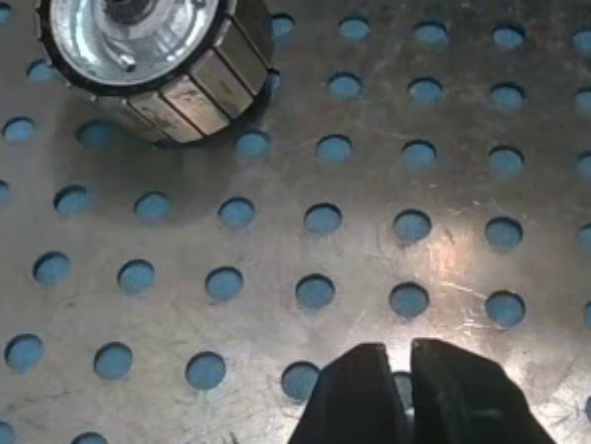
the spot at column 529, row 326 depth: 0.126 m
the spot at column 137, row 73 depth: 0.135 m
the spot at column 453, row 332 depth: 0.127 m
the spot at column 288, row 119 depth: 0.154 m
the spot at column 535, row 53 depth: 0.159 m
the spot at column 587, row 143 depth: 0.145 m
